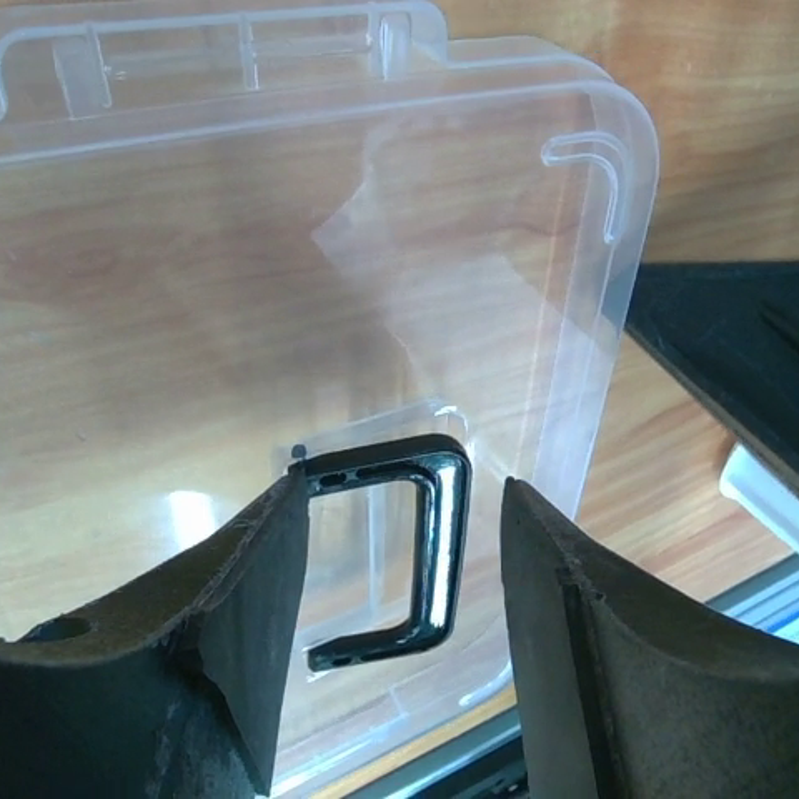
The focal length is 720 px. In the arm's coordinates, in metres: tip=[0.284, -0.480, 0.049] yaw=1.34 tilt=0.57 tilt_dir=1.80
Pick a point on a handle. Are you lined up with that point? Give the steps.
Handle: at (426, 458)
Where the gripper would land: (360, 440)
Offset right in the image ≈ 0.013 m
Offset up in the image ≈ -0.004 m
Image right, in the arm's axes = (cos(yaw), sin(yaw)) = (cos(1.34), sin(1.34)) = (0.229, 0.973)
Image up, in the arm's axes = (-sin(yaw), cos(yaw)) = (-0.973, 0.229)
Move = offset right × image right + offset up × image up = 0.013 × (0.229, 0.973) + (-0.004) × (-0.973, 0.229) = (0.007, 0.012) m
Goal = tip + move = (0.284, -0.480) + (0.007, 0.012) = (0.291, -0.468) m
Distance to move = √(0.007² + 0.012²) = 0.014 m
Lined up (within 0.02 m)? 0.014 < 0.02, so yes
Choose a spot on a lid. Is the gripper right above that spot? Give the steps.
Lid: at (255, 233)
Where the gripper would land: (360, 440)
Offset right in the image ≈ -0.014 m
Offset up in the image ≈ 0.047 m
Image right, in the arm's axes = (cos(yaw), sin(yaw)) = (cos(1.34), sin(1.34)) = (0.229, 0.973)
Image up, in the arm's axes = (-sin(yaw), cos(yaw)) = (-0.973, 0.229)
Move = offset right × image right + offset up × image up = -0.014 × (0.229, 0.973) + 0.047 × (-0.973, 0.229) = (-0.049, -0.003) m
Goal = tip + move = (0.284, -0.480) + (-0.049, -0.003) = (0.235, -0.483) m
Distance to move = √((-0.049)² + (-0.003)²) = 0.049 m
Lined up (within 0.02 m)? 0.049 ≥ 0.02, so no
